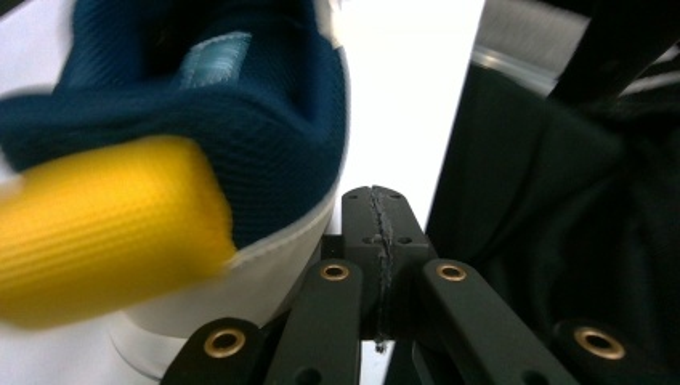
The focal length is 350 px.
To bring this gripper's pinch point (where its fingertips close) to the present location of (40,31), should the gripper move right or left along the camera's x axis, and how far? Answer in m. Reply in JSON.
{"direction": "left", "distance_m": 0.178}

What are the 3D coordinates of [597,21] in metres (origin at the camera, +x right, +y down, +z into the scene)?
(0.271, -0.180, 0.363)

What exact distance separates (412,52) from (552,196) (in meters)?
0.154

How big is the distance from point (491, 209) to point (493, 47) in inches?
51.03

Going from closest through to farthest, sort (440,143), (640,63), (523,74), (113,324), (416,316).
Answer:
1. (416,316)
2. (113,324)
3. (440,143)
4. (640,63)
5. (523,74)

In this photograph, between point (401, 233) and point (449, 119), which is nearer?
point (401, 233)

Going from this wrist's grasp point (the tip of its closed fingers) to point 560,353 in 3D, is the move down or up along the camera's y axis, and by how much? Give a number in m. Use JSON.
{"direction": "down", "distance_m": 0.018}

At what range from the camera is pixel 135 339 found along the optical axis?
0.130m

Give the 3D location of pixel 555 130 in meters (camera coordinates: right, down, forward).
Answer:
(0.188, -0.054, 0.302)

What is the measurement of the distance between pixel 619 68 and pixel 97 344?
0.495 metres

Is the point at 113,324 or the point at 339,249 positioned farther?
the point at 113,324

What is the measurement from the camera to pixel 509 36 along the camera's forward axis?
4.519 feet

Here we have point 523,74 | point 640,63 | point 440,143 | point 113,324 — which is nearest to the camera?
point 113,324

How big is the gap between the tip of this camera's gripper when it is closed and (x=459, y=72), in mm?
156

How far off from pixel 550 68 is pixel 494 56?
229 mm

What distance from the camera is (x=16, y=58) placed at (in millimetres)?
184

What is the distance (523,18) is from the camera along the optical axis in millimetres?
1451

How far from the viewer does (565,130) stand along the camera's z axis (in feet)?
0.988

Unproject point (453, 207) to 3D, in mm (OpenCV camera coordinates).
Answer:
(85, 11, 262)

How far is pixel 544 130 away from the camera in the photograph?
303mm

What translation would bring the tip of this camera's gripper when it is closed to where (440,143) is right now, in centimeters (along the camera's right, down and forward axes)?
(4.6, -3.5, 8.1)

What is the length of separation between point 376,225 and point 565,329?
1.81 inches

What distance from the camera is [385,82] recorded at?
212 millimetres

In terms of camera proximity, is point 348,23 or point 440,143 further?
point 348,23

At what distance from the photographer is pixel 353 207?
10.0 cm

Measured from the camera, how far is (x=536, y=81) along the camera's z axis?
1.265 metres

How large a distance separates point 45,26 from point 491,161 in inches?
12.31
